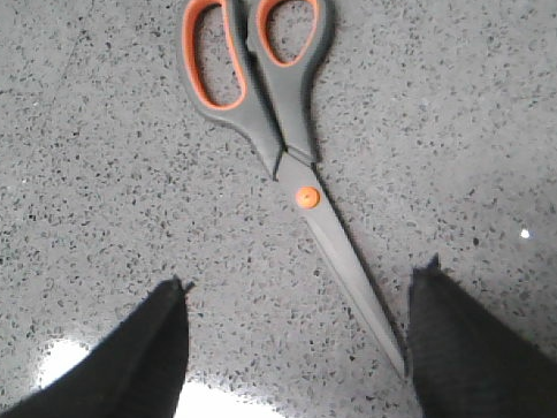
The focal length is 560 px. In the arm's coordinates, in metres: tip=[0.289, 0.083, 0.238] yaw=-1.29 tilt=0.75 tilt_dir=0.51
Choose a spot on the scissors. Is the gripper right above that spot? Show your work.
Scissors: pixel (274, 93)
Spot straight below the gripper: (366, 345)
Error right in the image ≈ -0.032 m
Error up in the image ≈ 0.111 m
Image right, in the arm's axes = (cos(yaw), sin(yaw)) = (cos(-1.29), sin(-1.29)) = (0.277, -0.961)
Image up, in the arm's axes = (-sin(yaw), cos(yaw)) = (0.961, 0.277)
Move = error right × image right + error up × image up = -0.032 × (0.277, -0.961) + 0.111 × (0.961, 0.277) = (0.098, 0.061) m
Goal = tip + move = (0.289, 0.083) + (0.098, 0.061) = (0.387, 0.144) m
Distance to move = √(0.098² + 0.061²) = 0.115 m
Lined up (within 0.02 m)? 0.115 ≥ 0.02, so no
